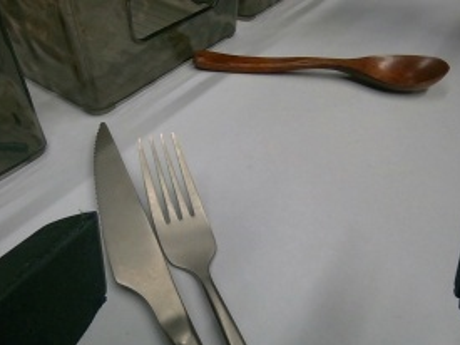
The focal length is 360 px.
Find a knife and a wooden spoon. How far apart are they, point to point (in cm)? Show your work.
Knife: at (132, 250), depth: about 15.3 cm
Wooden spoon: at (403, 72), depth: about 25.7 cm
Difference in the image plane: about 19.5 cm
Depth difference = 25.7 - 15.3 = 10.4 cm
Straight-line distance = sqrt(difference in the image plane^2 + depth difference^2) = sqrt(19.5^2 + 10.4^2) = 22.1 cm
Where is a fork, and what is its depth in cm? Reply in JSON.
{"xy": [184, 231], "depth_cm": 16.6}
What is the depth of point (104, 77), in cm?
20.1
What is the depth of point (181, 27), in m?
0.23
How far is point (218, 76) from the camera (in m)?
0.25
